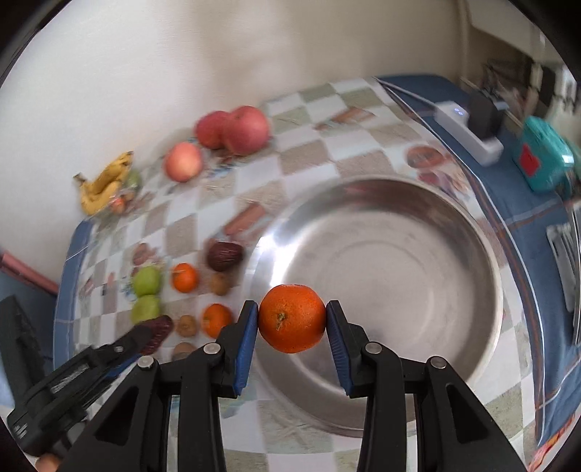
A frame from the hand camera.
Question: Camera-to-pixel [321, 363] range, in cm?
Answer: 17

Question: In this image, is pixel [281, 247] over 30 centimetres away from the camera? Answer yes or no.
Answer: no

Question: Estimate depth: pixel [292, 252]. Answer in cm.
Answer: 22

